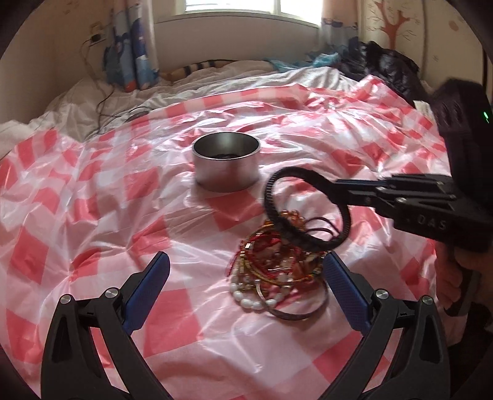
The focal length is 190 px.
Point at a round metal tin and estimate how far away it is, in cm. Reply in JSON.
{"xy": [226, 160], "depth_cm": 22.5}
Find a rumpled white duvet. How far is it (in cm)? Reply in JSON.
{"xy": [216, 77], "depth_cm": 73.3}
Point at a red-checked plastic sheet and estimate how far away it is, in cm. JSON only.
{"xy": [123, 215], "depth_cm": 22.1}
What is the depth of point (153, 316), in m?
0.125
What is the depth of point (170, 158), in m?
0.303
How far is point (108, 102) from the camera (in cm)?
54.6
